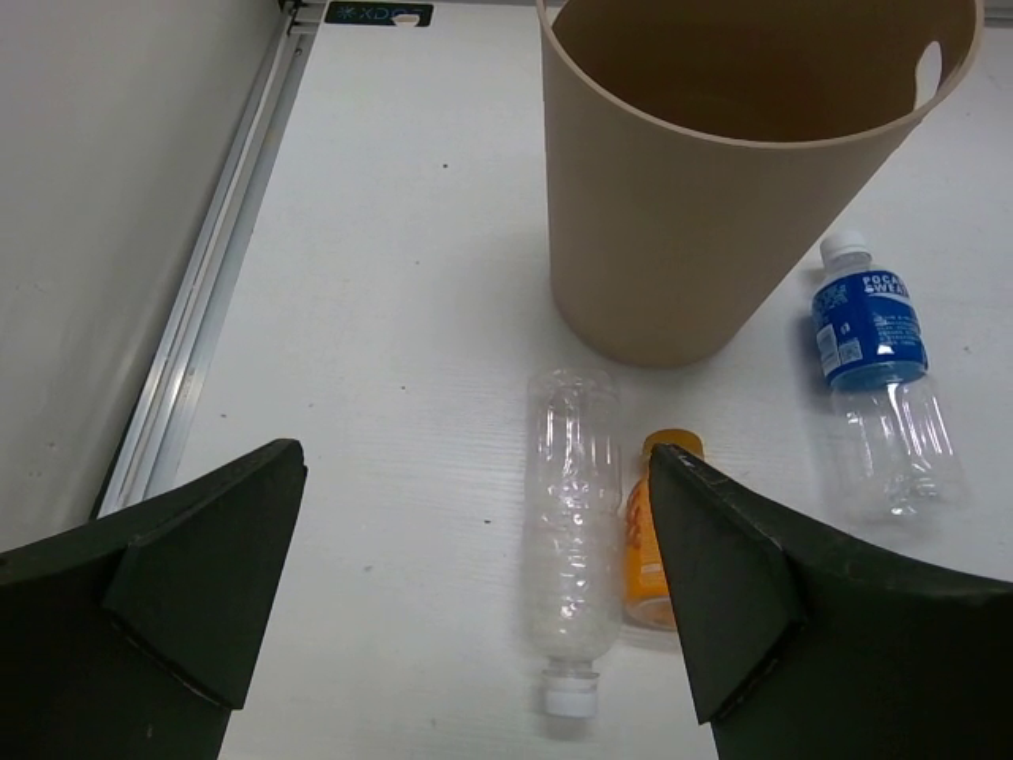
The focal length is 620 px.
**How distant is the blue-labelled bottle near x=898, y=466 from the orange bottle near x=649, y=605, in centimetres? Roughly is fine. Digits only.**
22

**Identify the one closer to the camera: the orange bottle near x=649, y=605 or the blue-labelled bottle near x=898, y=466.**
orange bottle

